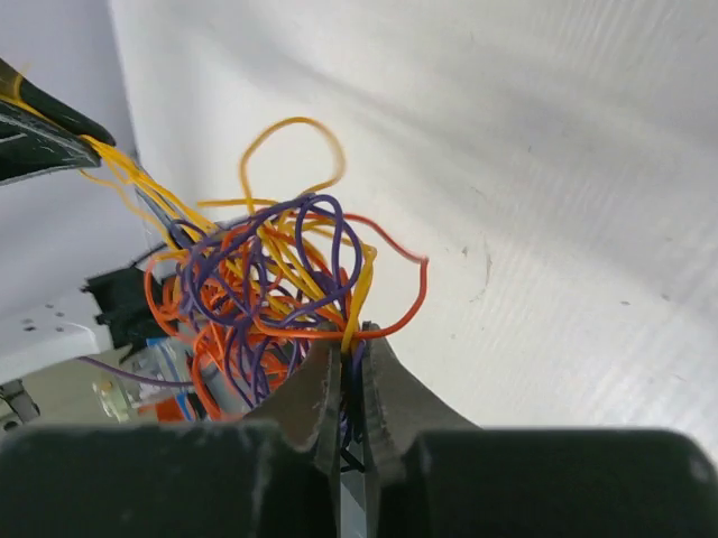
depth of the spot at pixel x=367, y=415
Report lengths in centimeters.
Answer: approx. 8.0 centimeters
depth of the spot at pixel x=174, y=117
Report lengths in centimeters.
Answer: approx. 57.5 centimeters
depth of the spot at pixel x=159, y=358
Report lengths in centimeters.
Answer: approx. 103.7 centimeters
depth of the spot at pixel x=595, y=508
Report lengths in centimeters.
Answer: approx. 2.9 centimeters
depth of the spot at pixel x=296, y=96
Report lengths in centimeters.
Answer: approx. 35.2 centimeters
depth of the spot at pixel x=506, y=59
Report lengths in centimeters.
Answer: approx. 21.3 centimeters
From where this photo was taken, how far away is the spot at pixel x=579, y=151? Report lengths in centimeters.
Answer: approx. 20.2 centimeters
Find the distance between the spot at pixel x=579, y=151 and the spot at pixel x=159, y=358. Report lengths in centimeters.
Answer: approx. 101.3 centimeters
